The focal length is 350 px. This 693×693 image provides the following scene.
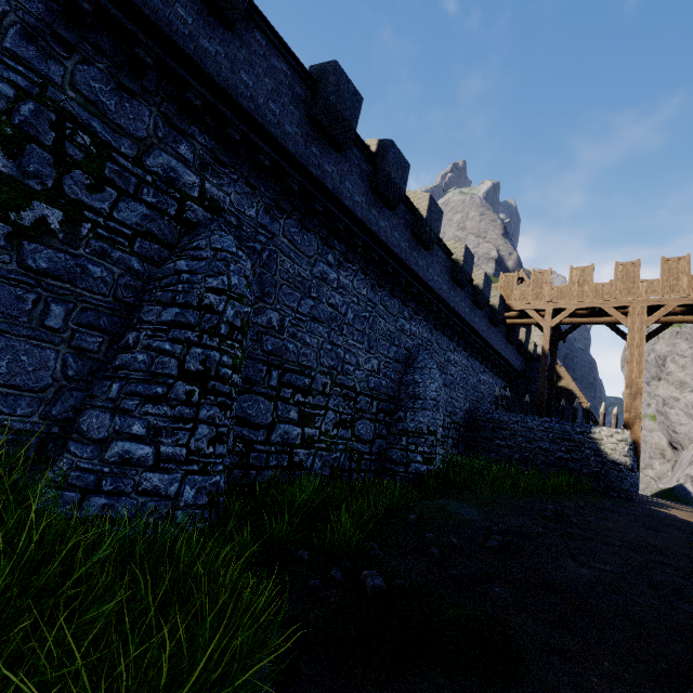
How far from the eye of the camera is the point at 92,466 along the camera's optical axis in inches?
219

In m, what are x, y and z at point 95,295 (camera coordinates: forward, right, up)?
(6.33, -4.58, 0.94)

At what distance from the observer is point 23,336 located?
5.61m

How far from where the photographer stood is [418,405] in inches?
557

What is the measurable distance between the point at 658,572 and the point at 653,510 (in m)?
7.62

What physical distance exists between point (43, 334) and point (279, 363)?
505 centimetres

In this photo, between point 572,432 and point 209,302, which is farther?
point 572,432

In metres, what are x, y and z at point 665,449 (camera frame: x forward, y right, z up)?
(48.94, 45.04, -14.60)

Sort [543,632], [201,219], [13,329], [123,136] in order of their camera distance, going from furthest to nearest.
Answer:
[201,219], [123,136], [13,329], [543,632]

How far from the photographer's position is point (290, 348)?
32.6ft

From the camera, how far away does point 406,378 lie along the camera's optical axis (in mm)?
14703

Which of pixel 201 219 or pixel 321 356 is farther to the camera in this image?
pixel 321 356

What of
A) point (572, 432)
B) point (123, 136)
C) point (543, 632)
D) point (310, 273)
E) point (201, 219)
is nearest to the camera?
point (543, 632)

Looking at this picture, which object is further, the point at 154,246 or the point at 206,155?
the point at 206,155

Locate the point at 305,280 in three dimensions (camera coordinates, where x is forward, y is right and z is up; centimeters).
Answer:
(1029, -121, 195)

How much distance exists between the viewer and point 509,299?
869 inches

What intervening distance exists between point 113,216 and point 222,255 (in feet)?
6.58

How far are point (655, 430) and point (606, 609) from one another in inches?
2456

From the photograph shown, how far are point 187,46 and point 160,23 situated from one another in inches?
21.0

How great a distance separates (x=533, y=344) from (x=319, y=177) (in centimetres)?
2527

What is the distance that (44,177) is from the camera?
226 inches

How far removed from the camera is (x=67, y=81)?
5926 mm

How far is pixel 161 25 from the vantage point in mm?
6516
